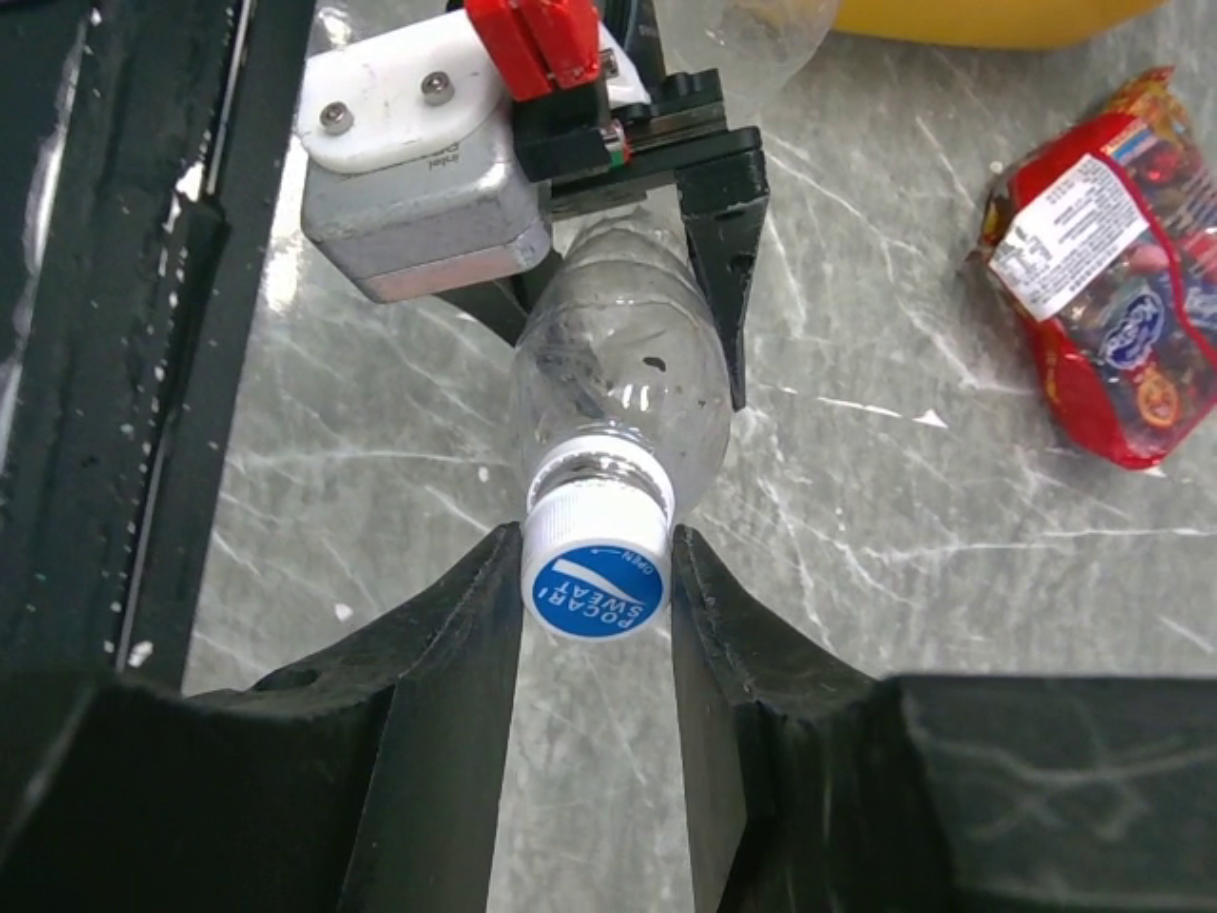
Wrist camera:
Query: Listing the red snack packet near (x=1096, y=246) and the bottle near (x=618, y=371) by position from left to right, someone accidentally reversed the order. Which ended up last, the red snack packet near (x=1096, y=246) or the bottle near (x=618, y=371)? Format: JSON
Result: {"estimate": "the bottle"}
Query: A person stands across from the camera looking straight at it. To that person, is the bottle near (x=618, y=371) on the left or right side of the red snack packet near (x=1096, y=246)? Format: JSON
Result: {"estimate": "right"}
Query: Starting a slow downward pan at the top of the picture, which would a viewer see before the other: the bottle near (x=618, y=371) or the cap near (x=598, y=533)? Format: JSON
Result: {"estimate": "the bottle"}
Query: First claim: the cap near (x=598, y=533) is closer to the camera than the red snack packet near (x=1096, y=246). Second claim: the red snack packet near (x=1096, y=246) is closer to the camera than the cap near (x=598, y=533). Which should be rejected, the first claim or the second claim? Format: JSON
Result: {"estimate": "the second claim"}
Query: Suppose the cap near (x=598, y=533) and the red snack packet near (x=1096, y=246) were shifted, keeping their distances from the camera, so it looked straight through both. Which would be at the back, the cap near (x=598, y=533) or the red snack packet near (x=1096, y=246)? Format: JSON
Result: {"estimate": "the red snack packet"}
